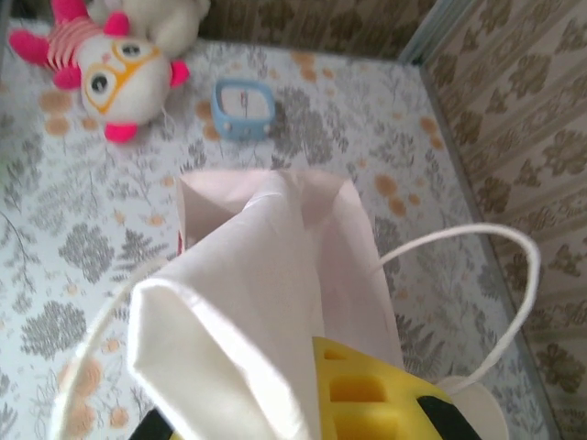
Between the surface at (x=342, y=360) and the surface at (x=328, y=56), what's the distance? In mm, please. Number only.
687
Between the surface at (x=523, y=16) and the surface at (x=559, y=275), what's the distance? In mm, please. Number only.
407
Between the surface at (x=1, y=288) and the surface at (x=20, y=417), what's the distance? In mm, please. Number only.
134
